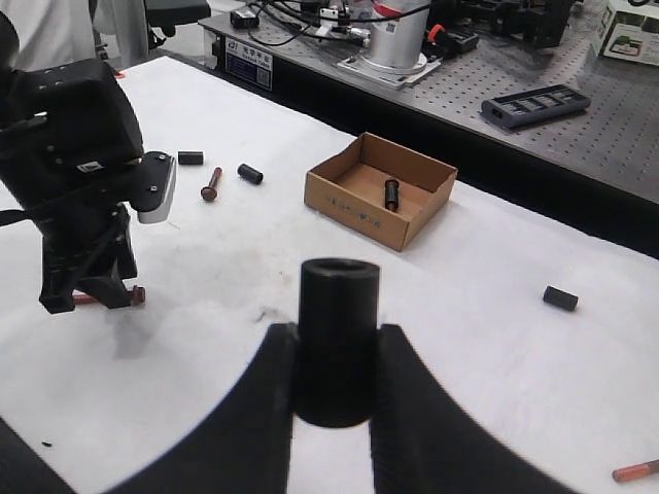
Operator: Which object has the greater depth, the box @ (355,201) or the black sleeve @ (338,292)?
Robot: The box.
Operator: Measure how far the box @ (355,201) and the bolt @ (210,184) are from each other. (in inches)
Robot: Around 7.8 in.
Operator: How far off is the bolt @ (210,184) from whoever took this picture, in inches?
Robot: Around 26.1 in.
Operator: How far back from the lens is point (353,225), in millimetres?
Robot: Around 634 mm.
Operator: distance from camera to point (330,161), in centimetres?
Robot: Around 67.8 cm.
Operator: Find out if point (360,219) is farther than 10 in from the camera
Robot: Yes.
